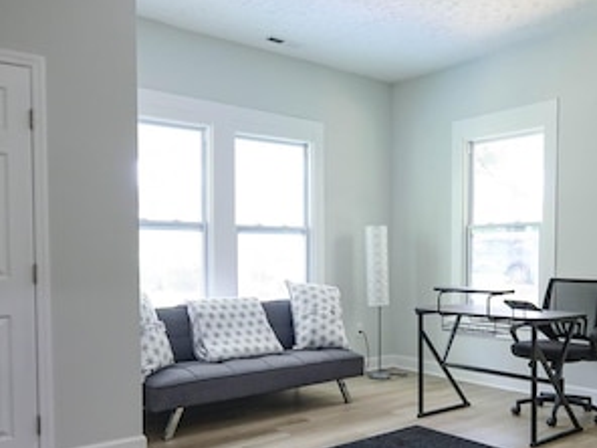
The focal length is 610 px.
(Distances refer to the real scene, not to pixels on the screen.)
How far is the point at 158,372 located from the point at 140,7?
2410 millimetres

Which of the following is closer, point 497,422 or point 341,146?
point 497,422

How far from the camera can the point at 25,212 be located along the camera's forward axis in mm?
3089

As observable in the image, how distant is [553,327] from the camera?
12.5 feet

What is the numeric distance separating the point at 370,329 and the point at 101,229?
121 inches

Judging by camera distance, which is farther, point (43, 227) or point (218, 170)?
point (218, 170)

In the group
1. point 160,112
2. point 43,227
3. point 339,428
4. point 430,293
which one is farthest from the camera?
point 430,293

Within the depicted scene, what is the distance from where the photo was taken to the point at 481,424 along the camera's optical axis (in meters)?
3.76

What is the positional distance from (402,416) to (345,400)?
1.86ft

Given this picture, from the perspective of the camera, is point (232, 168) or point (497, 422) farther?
point (232, 168)

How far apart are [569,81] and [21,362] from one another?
3.98 meters

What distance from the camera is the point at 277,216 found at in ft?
17.1

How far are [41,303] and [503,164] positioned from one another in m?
3.59

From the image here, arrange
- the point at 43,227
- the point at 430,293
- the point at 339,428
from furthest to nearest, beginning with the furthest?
the point at 430,293 → the point at 339,428 → the point at 43,227

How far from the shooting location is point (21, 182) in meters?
3.09

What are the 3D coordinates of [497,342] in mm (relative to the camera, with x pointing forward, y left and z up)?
(4857, -1630, -970)

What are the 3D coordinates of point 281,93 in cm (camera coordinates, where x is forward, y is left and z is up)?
(521, 12, 105)

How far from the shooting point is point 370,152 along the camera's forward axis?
5.76m

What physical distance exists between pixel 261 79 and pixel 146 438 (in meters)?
2.92

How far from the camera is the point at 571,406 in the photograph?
4001mm

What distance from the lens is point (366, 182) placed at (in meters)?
5.72

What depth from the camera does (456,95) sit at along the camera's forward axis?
5283 mm

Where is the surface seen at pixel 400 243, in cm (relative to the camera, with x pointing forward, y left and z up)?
(577, -98, -19)
